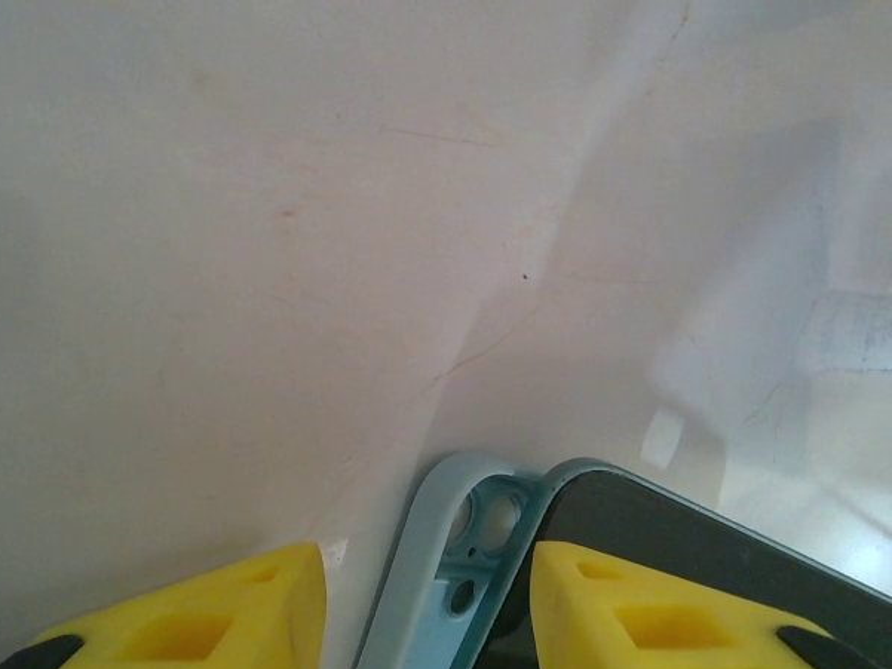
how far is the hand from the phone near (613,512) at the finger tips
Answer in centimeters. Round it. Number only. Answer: 4
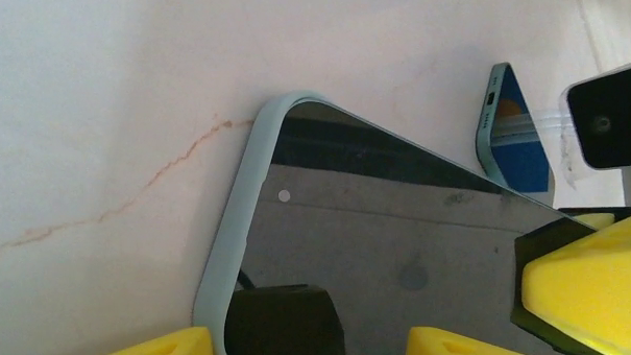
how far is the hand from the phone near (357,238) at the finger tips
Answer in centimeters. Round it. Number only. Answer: 4
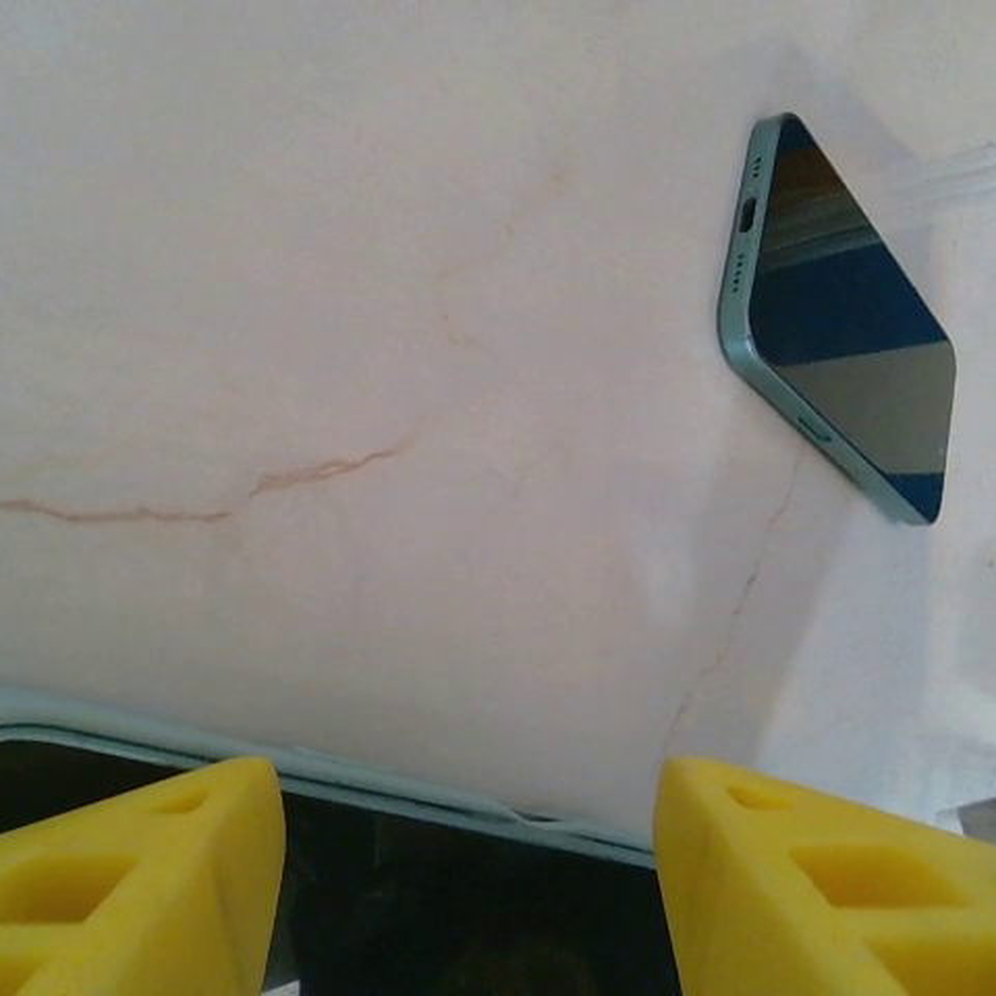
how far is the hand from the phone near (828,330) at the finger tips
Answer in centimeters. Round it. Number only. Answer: 18
